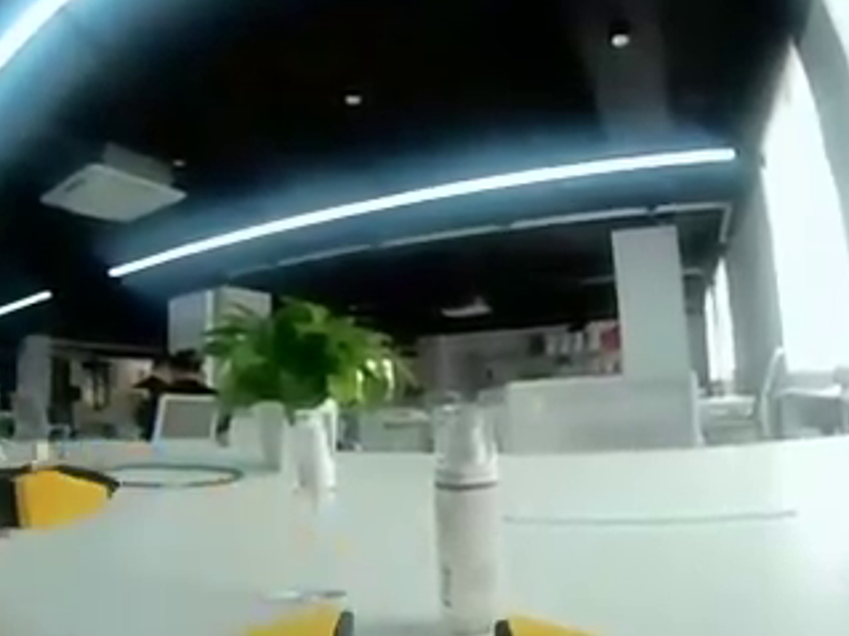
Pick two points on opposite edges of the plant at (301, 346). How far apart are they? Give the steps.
True size ≈ 18.1 cm
Opposite edges: (295, 302), (311, 405)
Apparent size = √((311 - 295)² + (405 - 302)²) = 104 px
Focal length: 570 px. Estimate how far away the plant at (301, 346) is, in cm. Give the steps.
Depth = focal length × true size / apparent size = 570 × 18.1 / 104 = 99.2 cm
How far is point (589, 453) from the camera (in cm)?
112.4
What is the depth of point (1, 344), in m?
4.546
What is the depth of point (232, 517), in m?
0.583
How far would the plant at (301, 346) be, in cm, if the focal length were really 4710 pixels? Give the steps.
Depth = focal length × true size / apparent size = 4710 × 18.1 / 104 = 819.7 cm
